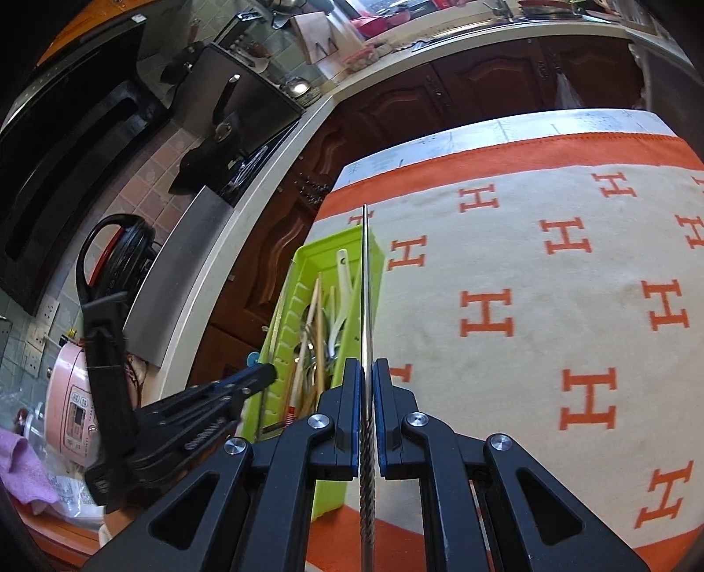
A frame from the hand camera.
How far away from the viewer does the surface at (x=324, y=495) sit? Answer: 17.5 centimeters, roughly.
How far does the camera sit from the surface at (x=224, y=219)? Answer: I'd say 48.3 centimeters.
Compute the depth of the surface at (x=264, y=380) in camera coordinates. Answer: Roughly 20.5 centimeters.
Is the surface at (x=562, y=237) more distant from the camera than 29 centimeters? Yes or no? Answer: No
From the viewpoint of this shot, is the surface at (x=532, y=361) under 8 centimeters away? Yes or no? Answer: No
